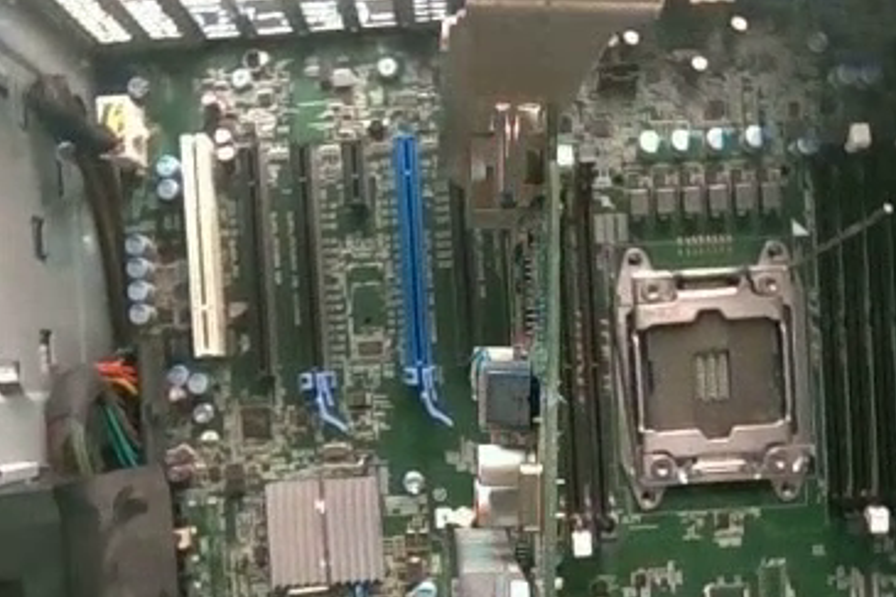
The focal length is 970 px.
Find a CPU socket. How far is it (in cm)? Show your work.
Position in the image: (710, 342)
Opposite edges: (708, 272), (719, 483)
Apparent span = √((719 − 708)² + (483 − 272)²) = 211 px
Actual span ≈ 8.3 cm
Depth = focal length × actual span ÷ apparent span = 970 × 8.3 ÷ 211 = 38.2 cm
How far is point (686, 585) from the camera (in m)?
0.39
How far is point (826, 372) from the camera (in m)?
0.38
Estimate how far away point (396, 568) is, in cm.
38.8
